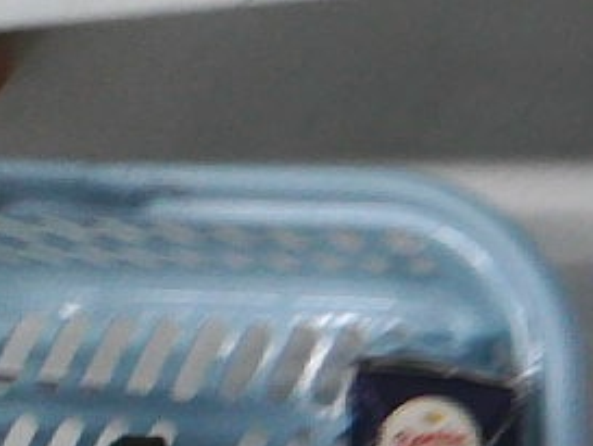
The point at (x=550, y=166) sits 18.6 inches from the camera.
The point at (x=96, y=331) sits 16.3 inches from the camera.
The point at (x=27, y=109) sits 28.3 inches from the camera.
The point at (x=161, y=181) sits 10.8 inches from the camera.
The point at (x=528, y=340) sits 9.8 inches from the camera.
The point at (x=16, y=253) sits 15.7 inches from the camera.
